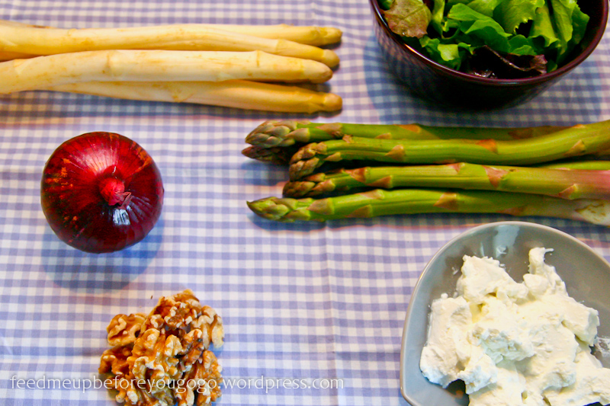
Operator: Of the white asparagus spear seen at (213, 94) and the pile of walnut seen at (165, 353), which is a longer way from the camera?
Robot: It's the white asparagus spear.
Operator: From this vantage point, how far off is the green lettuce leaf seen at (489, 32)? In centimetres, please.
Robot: It's about 32.0 centimetres away.
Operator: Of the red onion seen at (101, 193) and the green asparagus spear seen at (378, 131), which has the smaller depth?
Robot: The red onion is nearer the lens.
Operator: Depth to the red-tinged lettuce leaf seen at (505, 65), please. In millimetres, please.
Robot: Close to 327 millimetres.
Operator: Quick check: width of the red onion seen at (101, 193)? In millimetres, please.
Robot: roughly 66 millimetres
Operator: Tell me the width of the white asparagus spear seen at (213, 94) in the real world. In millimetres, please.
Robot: Close to 15 millimetres.
